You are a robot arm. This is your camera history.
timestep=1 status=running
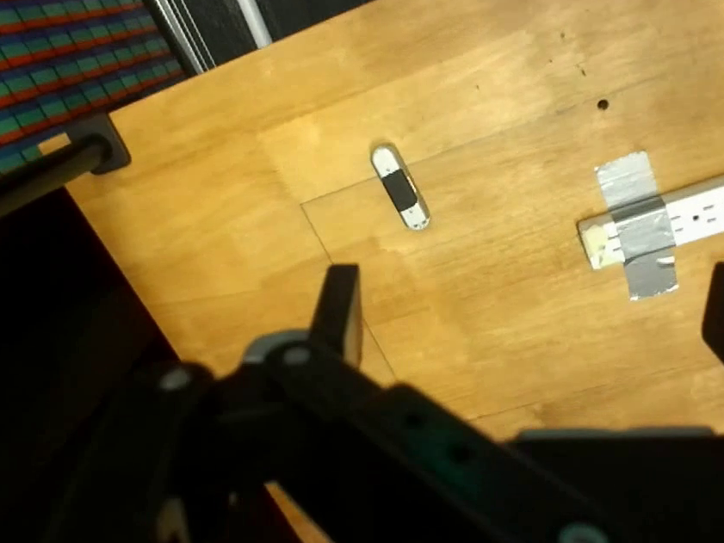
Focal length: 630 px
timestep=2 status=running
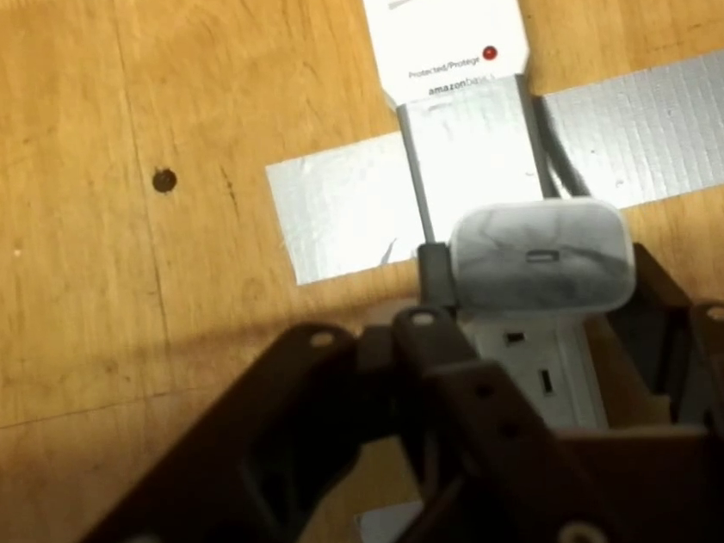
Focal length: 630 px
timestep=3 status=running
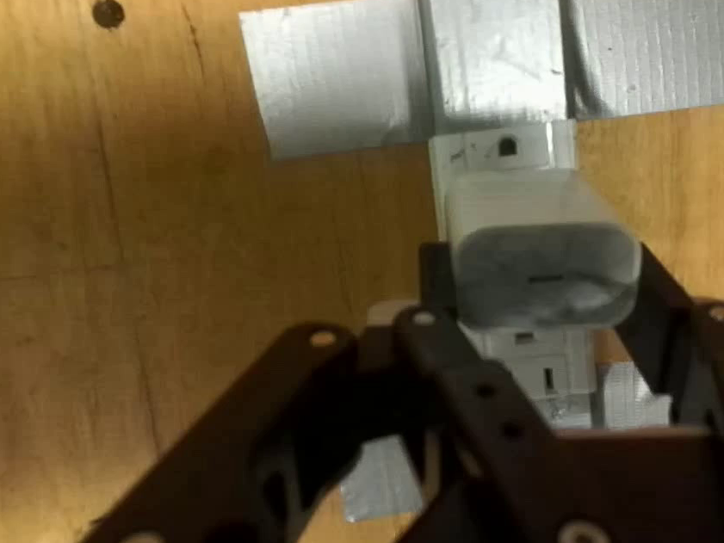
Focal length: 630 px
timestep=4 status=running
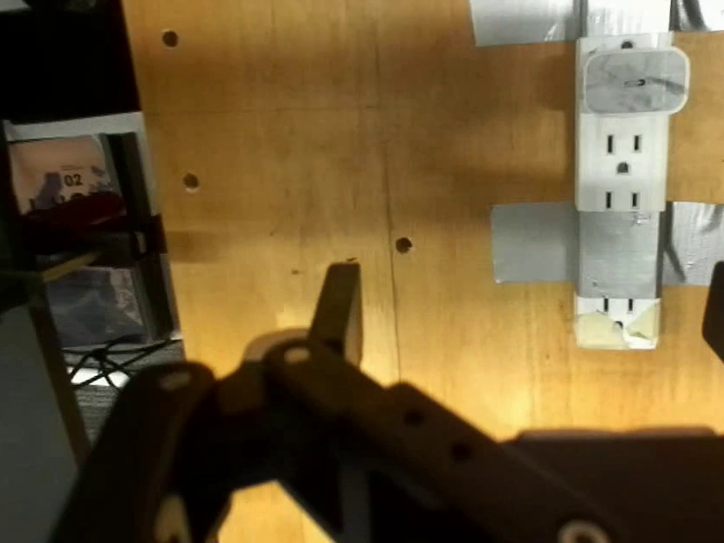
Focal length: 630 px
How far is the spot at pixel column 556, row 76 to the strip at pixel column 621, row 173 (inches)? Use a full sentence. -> A straight line from the spot at pixel column 556, row 76 to the strip at pixel column 621, row 173 would be 2.5 in long.
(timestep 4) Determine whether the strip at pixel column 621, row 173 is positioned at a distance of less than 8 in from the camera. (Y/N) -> N.
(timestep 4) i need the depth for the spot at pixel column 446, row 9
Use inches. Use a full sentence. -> In camera coordinates, the spot at pixel column 446, row 9 has a depth of 13.0 in.
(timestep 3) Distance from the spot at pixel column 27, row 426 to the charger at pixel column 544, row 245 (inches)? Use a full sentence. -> The real-world distance between the charger at pixel column 544, row 245 and the spot at pixel column 27, row 426 is approximately 7.7 in.
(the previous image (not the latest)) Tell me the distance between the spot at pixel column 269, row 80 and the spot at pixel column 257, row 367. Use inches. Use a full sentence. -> The straight-line distance between the spot at pixel column 269, row 80 and the spot at pixel column 257, row 367 is 5.2 in.
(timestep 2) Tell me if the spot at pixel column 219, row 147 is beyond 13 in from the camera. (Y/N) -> N.
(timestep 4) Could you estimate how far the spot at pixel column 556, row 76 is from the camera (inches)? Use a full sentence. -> The spot at pixel column 556, row 76 lies at roughly 12.9 in from the camera.
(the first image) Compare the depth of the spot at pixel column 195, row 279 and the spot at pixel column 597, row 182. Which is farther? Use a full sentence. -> As for the spot at pixel column 195, row 279 and the spot at pixel column 597, row 182, the farther away is the spot at pixel column 195, row 279.
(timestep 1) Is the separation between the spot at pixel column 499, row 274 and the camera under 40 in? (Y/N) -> Y.
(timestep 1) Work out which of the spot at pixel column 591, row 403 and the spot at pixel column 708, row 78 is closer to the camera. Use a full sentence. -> Looking at the spot at pixel column 591, row 403 and the spot at pixel column 708, row 78, the camera sits closer to the spot at pixel column 708, row 78.
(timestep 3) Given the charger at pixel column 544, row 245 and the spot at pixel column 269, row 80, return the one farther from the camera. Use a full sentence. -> Out of the charger at pixel column 544, row 245 and the spot at pixel column 269, row 80, the one further from the camera is the spot at pixel column 269, row 80.
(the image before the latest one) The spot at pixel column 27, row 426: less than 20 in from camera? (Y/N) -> Y.
